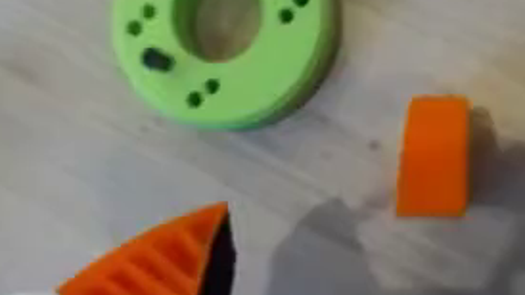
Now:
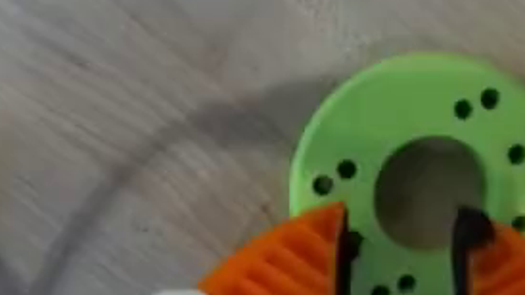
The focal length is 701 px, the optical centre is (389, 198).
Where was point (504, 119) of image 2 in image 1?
out of view
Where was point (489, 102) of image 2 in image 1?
out of view
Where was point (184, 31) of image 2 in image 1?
out of view
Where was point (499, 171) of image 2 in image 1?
out of view
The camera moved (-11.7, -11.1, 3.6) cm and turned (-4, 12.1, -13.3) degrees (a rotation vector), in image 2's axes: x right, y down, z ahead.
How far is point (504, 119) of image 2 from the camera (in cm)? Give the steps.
Match in image 1: out of view, so can't triangulate
Depth ≈ 21.3 cm
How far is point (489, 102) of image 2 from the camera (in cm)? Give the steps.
Match in image 1: out of view, so can't triangulate
Depth ≈ 21.5 cm
